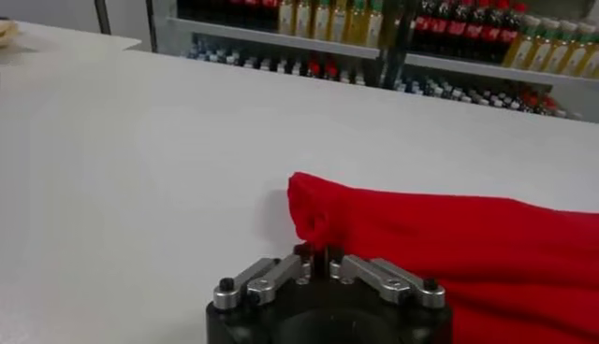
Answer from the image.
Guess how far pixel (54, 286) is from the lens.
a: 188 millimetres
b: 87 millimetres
a
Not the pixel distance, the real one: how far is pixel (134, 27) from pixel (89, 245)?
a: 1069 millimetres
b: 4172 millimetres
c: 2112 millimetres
c
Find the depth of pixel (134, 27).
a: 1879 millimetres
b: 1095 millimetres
a
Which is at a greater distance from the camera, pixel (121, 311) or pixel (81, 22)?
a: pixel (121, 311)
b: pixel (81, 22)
b
